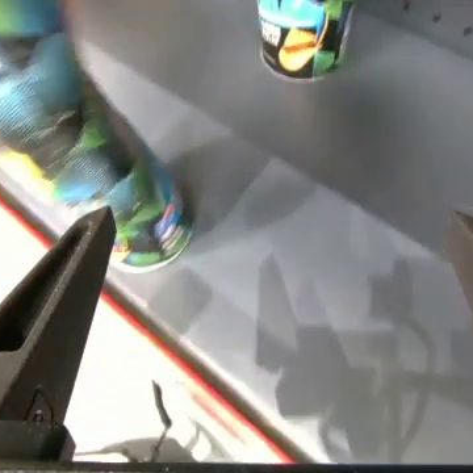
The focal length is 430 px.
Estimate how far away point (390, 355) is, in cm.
25.1
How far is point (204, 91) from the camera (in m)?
0.356
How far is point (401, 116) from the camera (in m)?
0.319
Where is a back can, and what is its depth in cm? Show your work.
Position in the image: (302, 32)
Endpoints: (262, 40), (344, 40)
Span in pixels = 344 - 262 = 82 px
Actual span ≈ 6.1 cm
Distance from the camera = focal length * actual span / span in pixels = 430 * 6.1 / 82 = 32.0 cm
